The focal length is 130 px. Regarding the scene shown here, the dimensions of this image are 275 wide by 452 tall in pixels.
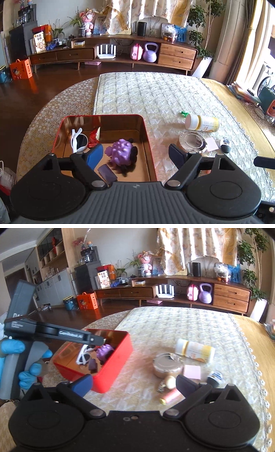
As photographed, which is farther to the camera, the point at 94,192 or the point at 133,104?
the point at 133,104

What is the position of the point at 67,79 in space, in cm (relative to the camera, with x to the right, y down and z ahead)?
(-88.9, -46.1, 146.3)

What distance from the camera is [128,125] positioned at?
1.000 ft

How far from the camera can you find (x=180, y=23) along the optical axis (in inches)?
53.36

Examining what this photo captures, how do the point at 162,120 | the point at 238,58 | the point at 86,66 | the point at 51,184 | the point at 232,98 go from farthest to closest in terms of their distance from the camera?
the point at 86,66
the point at 238,58
the point at 232,98
the point at 162,120
the point at 51,184

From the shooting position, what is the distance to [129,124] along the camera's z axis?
302 millimetres

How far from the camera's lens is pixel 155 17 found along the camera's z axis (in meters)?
1.425

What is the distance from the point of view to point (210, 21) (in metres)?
1.218

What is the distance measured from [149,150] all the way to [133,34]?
5.954ft

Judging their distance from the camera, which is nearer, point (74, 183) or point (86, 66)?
point (74, 183)

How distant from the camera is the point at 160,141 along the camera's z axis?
31.3cm

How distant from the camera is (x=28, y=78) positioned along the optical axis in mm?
1455

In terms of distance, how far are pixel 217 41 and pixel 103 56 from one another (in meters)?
1.724

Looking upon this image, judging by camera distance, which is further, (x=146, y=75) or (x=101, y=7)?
(x=101, y=7)

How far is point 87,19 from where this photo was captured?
4.361 ft

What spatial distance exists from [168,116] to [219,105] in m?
0.275

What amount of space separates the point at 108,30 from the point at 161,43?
2.396ft

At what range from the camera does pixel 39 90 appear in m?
1.265

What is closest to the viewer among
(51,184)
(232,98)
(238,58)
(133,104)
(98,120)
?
(51,184)

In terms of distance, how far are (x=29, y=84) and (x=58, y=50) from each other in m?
0.654

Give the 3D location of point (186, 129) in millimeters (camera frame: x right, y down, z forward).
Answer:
(146, 42, 351)

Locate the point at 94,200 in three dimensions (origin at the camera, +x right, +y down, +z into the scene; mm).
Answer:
(-19, 38, 47)

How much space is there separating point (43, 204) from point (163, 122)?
13.74 inches
